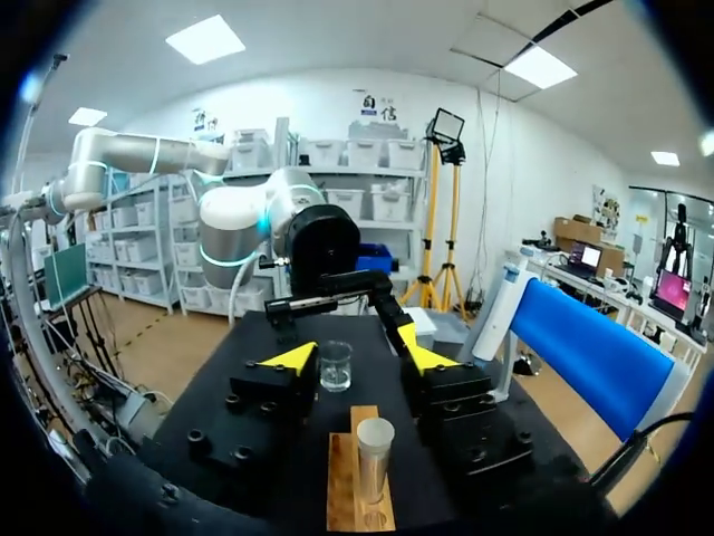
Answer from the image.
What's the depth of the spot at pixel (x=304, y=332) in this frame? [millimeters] 611 millimeters
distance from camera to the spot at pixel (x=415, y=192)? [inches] 84.0 inches
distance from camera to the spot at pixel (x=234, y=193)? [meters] 0.308 meters
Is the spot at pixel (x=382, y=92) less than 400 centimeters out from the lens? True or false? true
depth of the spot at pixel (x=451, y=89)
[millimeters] 1981 millimeters
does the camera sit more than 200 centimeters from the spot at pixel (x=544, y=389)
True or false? false
